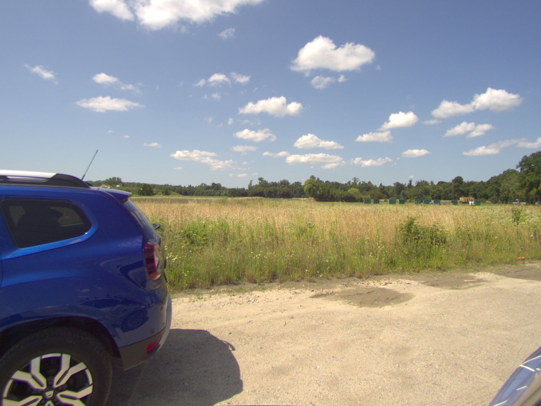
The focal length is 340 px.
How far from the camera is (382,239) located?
25.9 feet

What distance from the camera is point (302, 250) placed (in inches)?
284

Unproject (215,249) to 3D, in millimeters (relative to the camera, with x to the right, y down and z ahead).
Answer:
(-1097, 892, 6635)

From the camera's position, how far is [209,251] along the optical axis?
662cm

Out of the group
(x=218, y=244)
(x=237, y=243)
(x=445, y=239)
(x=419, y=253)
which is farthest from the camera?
(x=445, y=239)

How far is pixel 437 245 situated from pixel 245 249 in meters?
4.91

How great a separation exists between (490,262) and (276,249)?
5330mm

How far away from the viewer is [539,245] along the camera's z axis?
9.52 metres

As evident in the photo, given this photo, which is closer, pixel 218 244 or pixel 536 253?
pixel 218 244

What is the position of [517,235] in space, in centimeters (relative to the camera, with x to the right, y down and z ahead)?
(702, 88, 977)

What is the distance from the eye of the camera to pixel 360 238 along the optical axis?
885 cm

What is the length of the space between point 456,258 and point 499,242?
2458mm

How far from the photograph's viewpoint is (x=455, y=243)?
9137mm

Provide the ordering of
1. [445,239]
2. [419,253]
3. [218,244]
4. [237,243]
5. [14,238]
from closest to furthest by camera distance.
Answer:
[14,238] → [218,244] → [237,243] → [419,253] → [445,239]

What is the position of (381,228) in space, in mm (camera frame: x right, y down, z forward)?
(2644, 582, 8097)

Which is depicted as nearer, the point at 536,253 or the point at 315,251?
the point at 315,251

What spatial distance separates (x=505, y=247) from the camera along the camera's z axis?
374 inches

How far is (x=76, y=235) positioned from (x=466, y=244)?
945cm

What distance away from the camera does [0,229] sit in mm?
2026

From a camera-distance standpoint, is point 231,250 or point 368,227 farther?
point 368,227

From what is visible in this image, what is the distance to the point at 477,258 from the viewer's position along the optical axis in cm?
870

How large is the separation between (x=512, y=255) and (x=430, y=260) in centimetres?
254

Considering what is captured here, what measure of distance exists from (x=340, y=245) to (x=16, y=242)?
22.2ft
